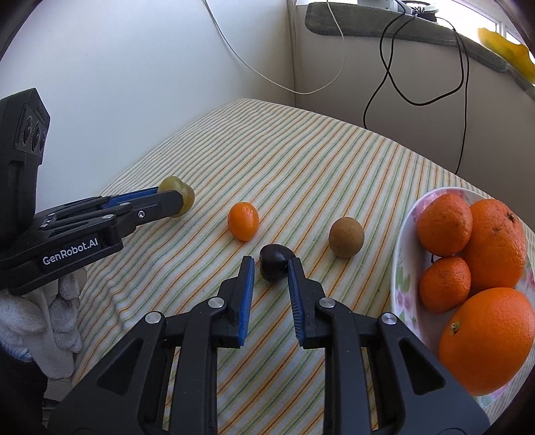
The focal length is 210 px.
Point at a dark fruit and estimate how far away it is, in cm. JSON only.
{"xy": [276, 256], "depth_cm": 11.6}
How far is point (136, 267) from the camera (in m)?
0.140
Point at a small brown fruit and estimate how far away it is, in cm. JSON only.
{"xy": [346, 234], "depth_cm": 12.2}
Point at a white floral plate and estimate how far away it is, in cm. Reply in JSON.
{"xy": [411, 260], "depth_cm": 9.7}
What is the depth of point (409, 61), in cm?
22.2
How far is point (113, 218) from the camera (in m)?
0.077
